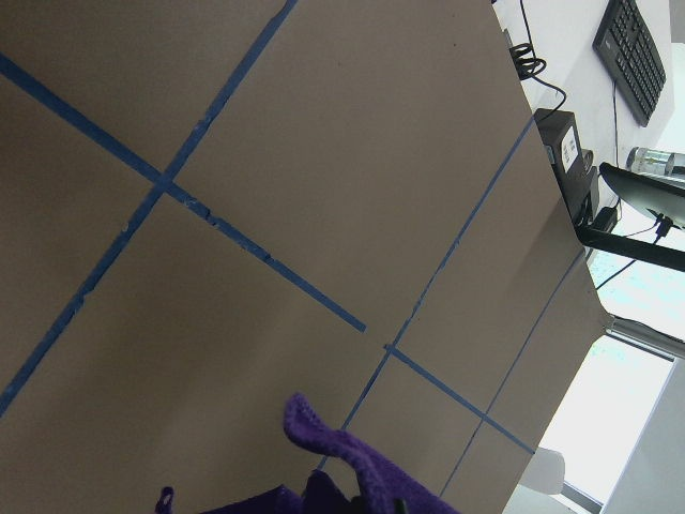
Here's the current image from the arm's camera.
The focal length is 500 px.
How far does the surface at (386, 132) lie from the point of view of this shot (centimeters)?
54 cm

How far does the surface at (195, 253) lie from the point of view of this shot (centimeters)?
42 cm

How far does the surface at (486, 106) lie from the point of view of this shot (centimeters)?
65 cm

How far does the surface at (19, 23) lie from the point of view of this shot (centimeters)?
29 cm

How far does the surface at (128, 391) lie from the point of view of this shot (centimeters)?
42 cm

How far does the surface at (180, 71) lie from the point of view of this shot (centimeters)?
37 cm

